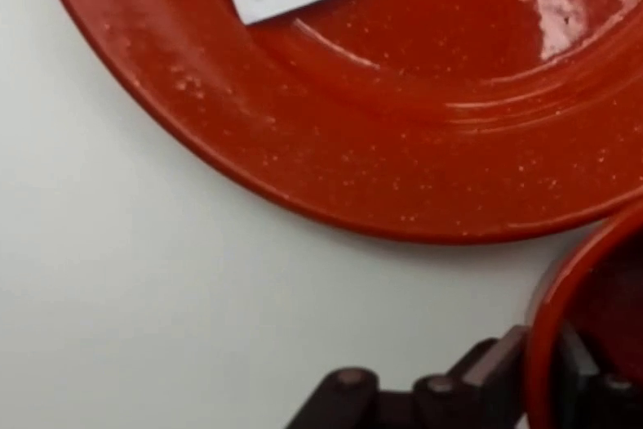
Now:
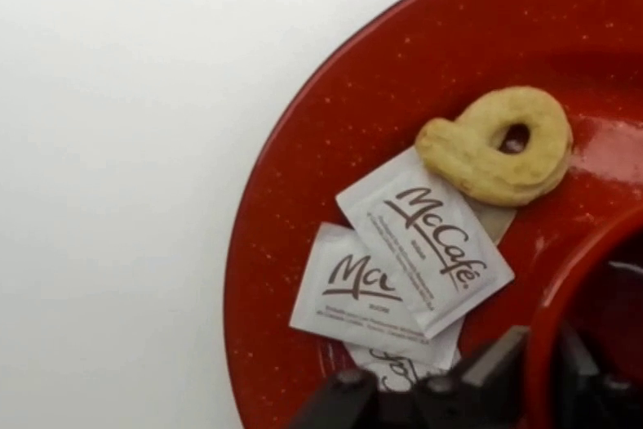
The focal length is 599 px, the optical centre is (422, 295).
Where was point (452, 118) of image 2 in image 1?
out of view
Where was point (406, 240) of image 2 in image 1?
out of view
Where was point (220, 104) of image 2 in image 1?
out of view
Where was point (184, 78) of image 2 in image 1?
out of view
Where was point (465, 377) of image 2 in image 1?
on the gripper
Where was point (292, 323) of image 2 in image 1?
out of view
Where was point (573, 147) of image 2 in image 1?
out of view
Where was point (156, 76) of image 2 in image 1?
out of view
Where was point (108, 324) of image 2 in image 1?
out of view
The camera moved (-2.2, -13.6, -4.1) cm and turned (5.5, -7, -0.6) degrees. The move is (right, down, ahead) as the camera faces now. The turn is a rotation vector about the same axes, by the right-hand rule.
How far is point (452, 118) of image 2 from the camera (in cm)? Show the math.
Match in image 1: out of view, so can't triangulate
Estimated depth ~ 22.1 cm
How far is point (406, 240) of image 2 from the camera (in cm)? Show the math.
Match in image 1: out of view, so can't triangulate
Estimated depth ~ 22.5 cm
